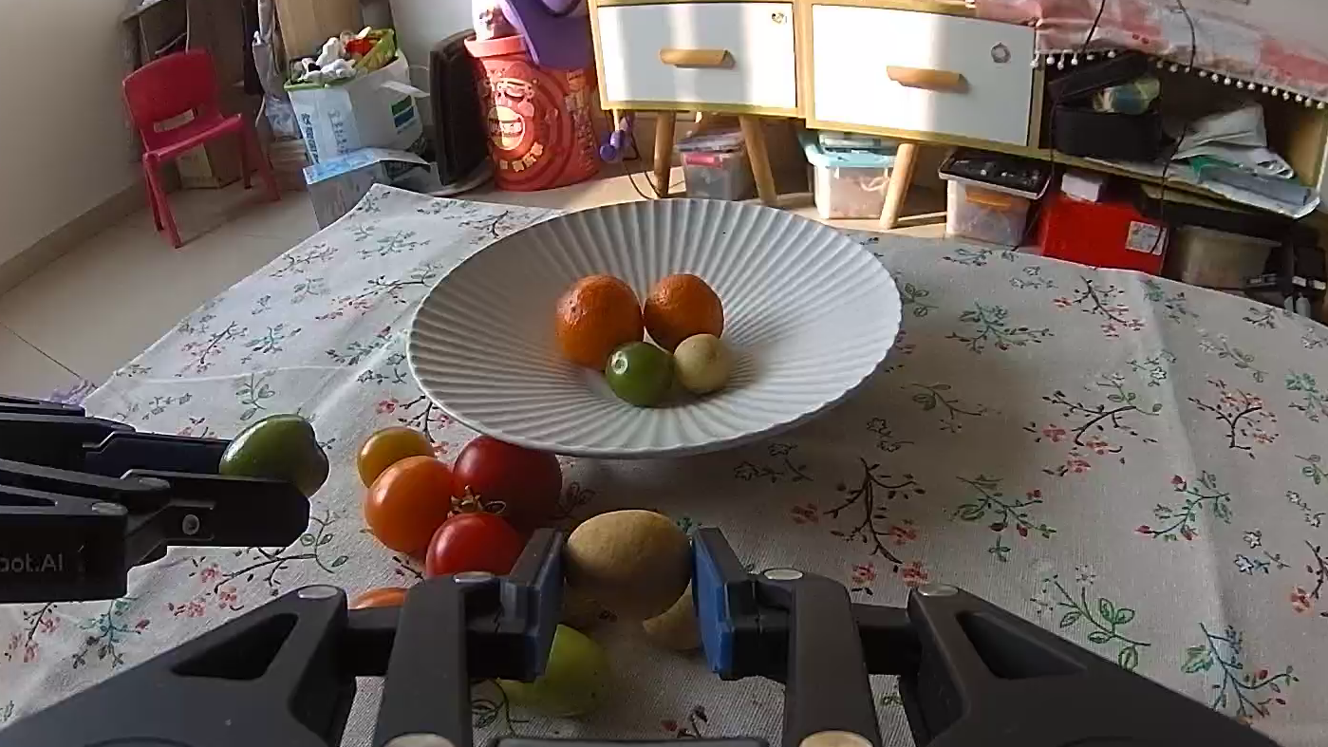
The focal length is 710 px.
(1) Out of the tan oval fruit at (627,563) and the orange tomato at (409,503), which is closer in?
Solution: The closer one is the tan oval fruit.
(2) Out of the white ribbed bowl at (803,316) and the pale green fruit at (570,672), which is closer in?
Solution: The closer one is the pale green fruit.
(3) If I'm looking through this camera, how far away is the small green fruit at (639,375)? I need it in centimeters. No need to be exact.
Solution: 28cm.
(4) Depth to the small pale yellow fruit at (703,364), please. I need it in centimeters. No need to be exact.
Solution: The depth is 28cm.
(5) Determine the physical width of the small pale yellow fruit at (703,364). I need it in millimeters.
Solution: Roughly 23mm.
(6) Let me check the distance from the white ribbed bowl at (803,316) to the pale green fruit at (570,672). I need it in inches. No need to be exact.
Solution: Close to 8in.
